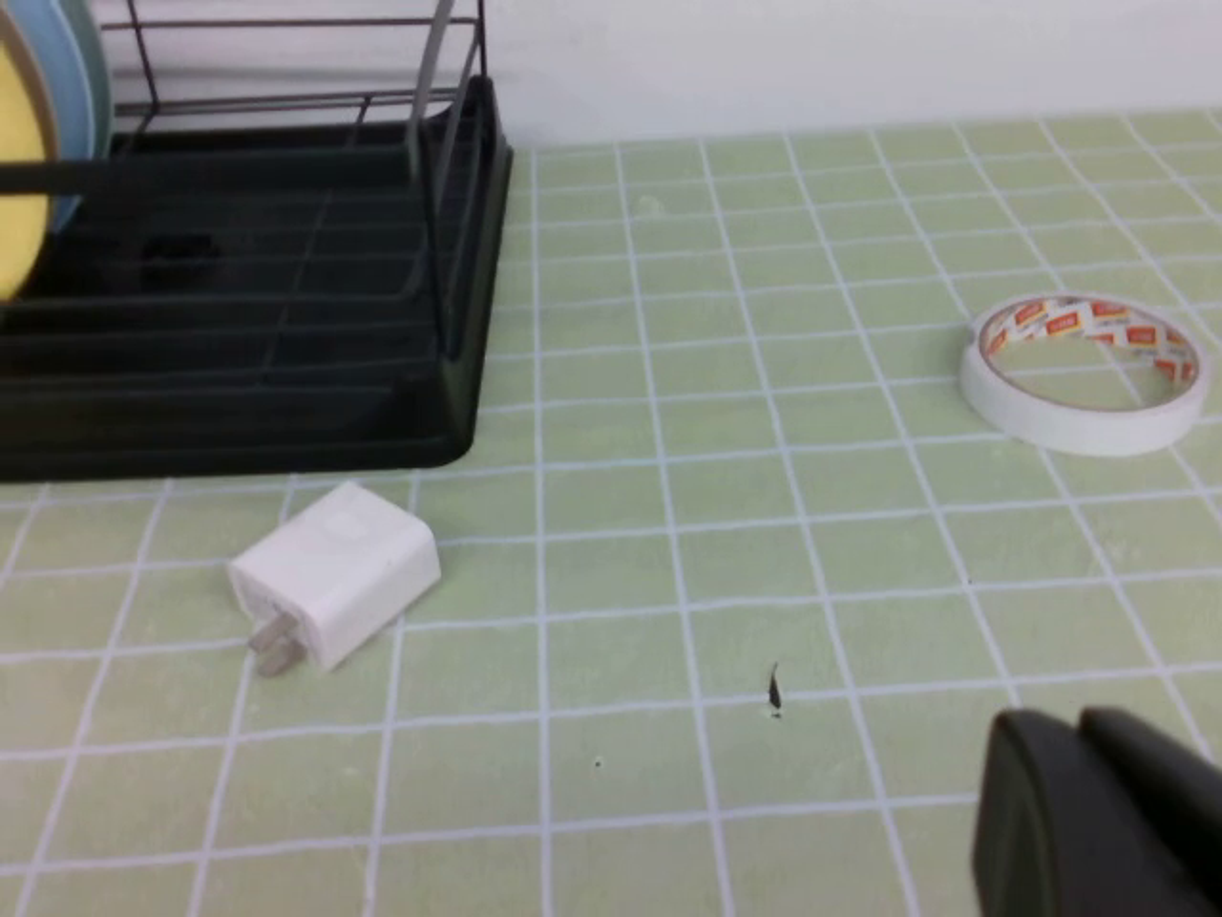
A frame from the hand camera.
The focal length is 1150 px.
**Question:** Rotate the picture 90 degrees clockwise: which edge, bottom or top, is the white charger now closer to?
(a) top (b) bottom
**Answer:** (a)

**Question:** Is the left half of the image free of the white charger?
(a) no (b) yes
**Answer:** (a)

